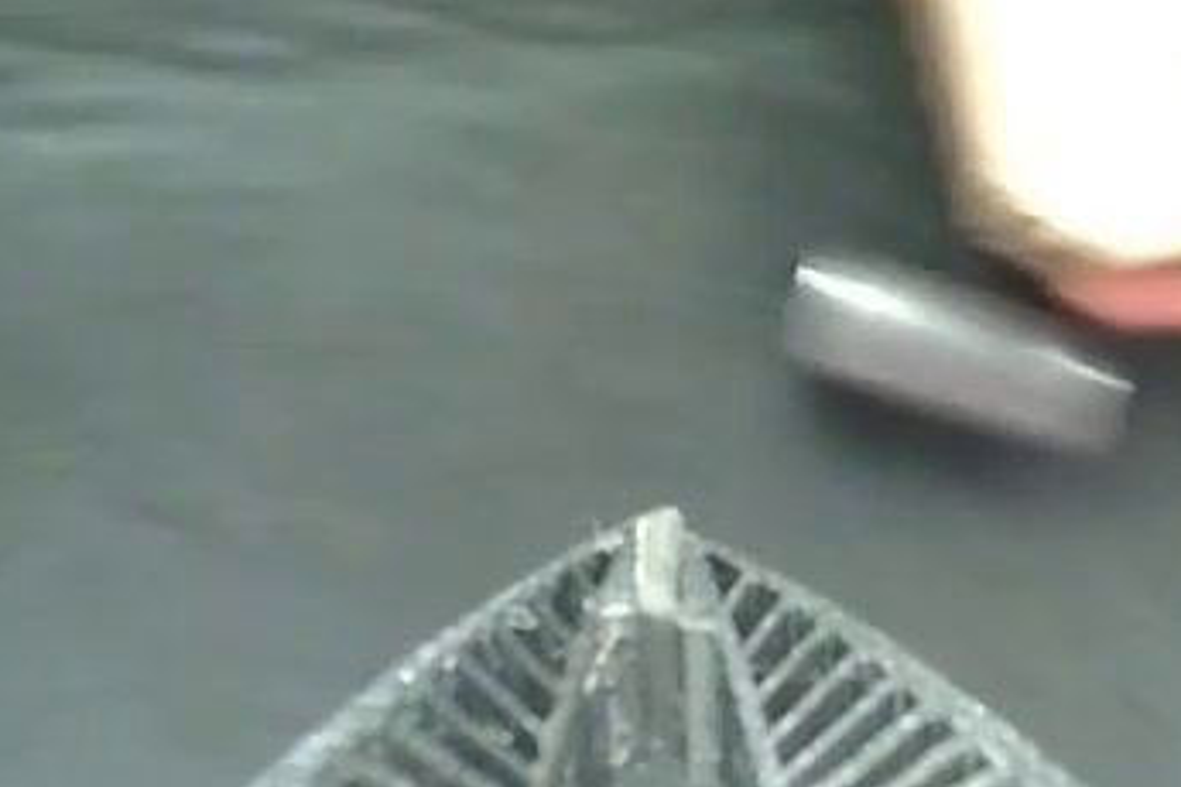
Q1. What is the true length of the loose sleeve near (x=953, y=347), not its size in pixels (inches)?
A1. 1.8 inches.

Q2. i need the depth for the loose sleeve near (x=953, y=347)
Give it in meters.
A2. 0.189 meters.

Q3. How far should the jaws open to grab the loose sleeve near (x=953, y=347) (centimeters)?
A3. 1.7 centimeters.

